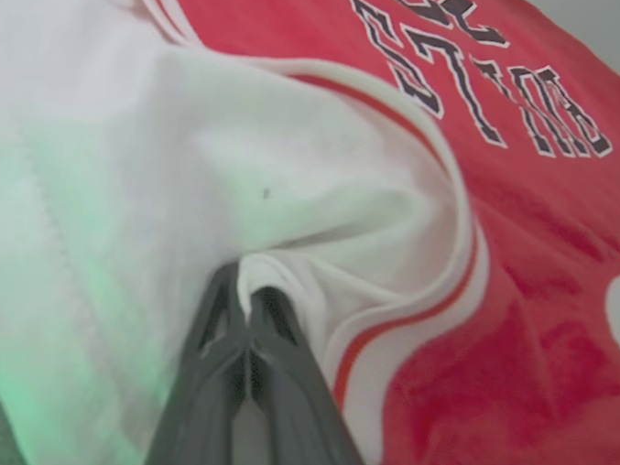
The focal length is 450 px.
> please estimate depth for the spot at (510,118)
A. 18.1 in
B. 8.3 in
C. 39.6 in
B.
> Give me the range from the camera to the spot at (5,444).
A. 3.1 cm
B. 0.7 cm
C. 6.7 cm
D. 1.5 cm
C.
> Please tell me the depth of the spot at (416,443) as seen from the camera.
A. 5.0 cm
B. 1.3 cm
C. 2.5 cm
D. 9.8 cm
D.
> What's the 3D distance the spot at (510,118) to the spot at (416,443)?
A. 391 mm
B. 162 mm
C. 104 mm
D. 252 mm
B.
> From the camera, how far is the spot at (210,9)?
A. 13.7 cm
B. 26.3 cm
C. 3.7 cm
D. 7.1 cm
A.
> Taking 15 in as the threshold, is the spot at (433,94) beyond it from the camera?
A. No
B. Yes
A.
